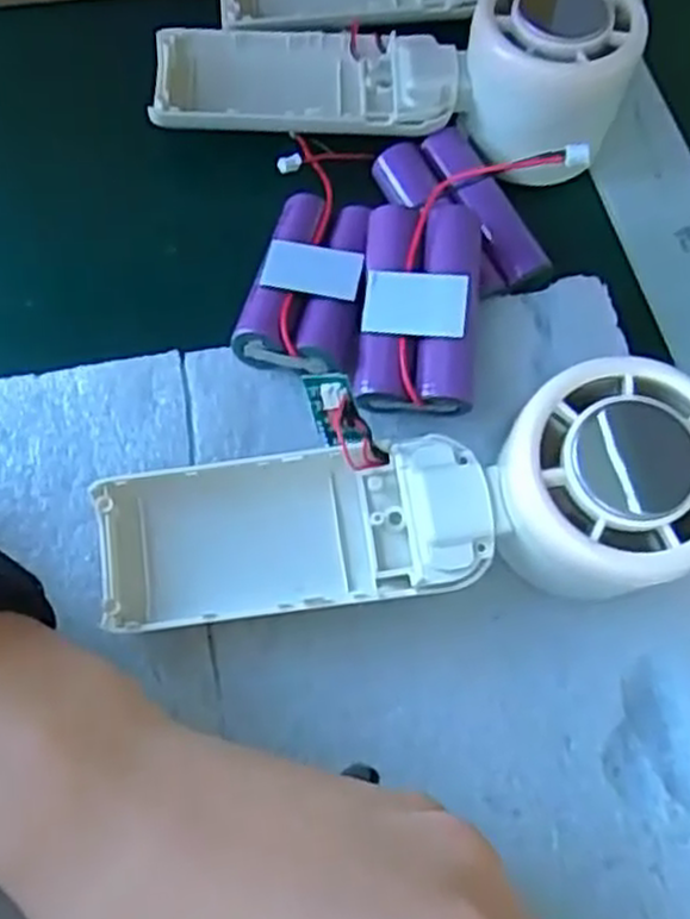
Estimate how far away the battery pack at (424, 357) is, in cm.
27.8
